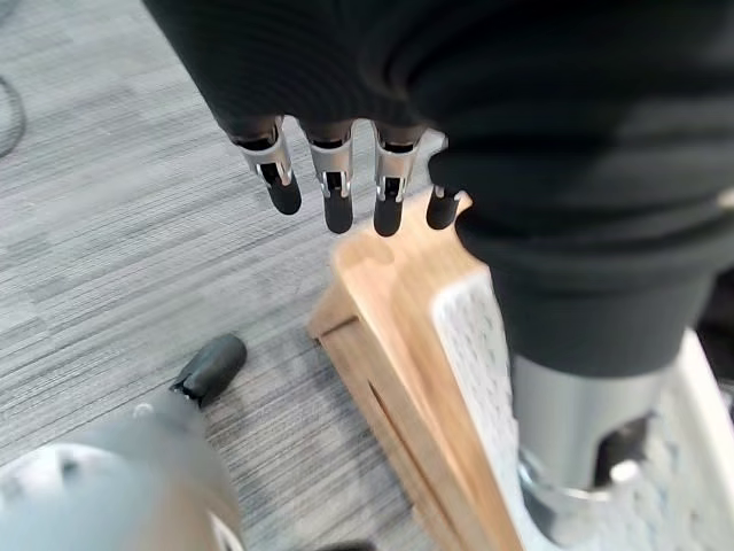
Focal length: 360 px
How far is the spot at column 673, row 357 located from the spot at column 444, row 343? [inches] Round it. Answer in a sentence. The segment joining the spot at column 673, row 357 and the spot at column 444, row 343 has a length of 5 inches.
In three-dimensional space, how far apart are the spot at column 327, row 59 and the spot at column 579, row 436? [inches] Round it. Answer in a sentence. The real-world distance between the spot at column 327, row 59 and the spot at column 579, row 436 is approximately 3 inches.
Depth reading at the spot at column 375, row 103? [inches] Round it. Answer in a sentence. In this image, the depth of the spot at column 375, row 103 is roughly 3 inches.
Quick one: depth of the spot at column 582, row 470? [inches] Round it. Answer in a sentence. As far as I can tell, the spot at column 582, row 470 is 3 inches from the camera.
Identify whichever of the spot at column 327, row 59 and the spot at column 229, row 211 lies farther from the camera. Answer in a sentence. Of the spot at column 327, row 59 and the spot at column 229, row 211, the one sitting further away is the spot at column 229, row 211.
